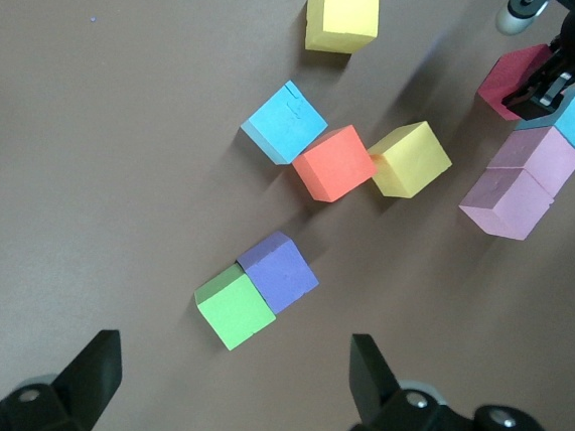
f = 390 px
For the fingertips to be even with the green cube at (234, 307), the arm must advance 9.1 in.
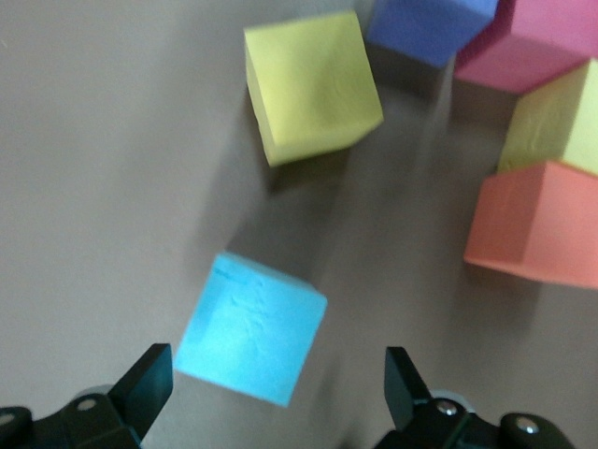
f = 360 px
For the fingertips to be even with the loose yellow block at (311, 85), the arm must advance 1.2 in.
